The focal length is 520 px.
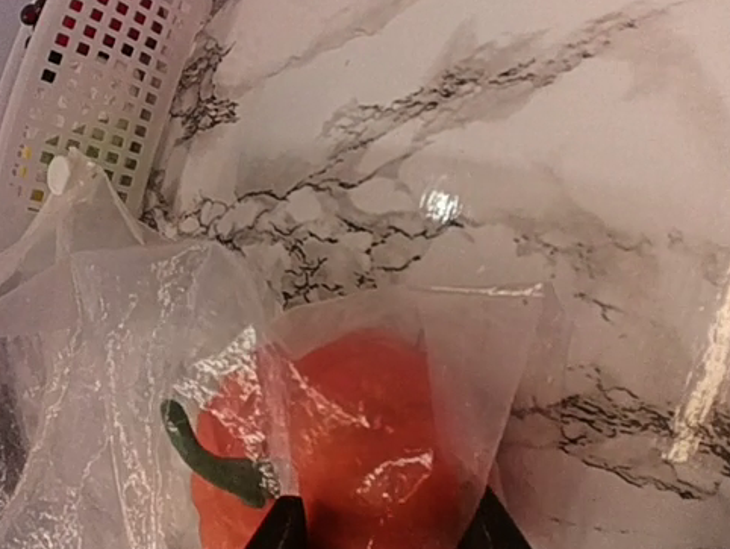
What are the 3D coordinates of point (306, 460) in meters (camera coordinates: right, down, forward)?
(-0.011, 0.035, 0.093)

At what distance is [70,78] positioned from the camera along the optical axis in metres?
0.234

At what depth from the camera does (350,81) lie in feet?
0.632

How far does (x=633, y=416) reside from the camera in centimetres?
10.5

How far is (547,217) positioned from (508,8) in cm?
7.1

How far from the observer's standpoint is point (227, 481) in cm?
10.2

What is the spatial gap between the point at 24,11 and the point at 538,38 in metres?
0.465

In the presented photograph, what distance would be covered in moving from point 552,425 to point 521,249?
4.6cm

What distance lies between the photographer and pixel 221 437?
10.6cm

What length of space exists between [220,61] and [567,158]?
225 mm

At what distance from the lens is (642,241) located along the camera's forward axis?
0.110 m

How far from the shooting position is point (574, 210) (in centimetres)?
12.3

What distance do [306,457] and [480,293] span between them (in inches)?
2.70

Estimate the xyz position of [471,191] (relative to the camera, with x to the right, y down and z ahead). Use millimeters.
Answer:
(31, -24, 146)

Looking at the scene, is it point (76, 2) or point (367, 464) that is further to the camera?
point (76, 2)

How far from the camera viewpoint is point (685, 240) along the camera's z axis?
10.3 cm

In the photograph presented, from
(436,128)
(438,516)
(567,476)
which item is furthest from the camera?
(436,128)

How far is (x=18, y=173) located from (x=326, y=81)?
0.164 metres

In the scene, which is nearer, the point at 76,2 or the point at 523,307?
the point at 523,307

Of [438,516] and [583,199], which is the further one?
[583,199]

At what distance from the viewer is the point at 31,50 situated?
0.675 ft

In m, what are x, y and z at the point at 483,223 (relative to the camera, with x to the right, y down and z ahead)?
(0.033, -0.014, 0.142)

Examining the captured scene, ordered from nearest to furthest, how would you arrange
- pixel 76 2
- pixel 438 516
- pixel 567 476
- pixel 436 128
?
pixel 438 516
pixel 567 476
pixel 436 128
pixel 76 2
